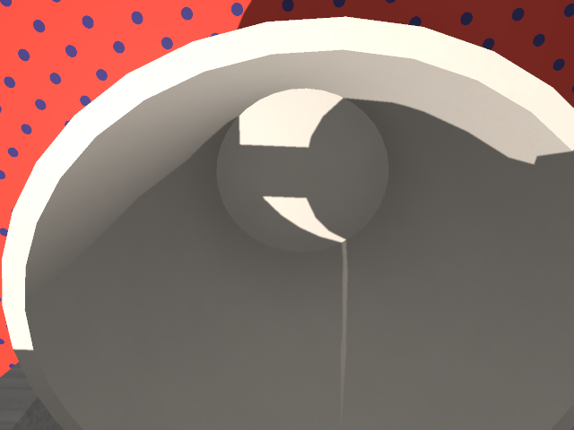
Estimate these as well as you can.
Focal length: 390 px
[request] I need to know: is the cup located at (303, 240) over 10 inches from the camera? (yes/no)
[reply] no
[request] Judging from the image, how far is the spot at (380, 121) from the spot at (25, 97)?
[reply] 4.3 inches
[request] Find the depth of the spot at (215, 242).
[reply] 4.7 inches
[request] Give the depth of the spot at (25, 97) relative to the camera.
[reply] 4.8 inches
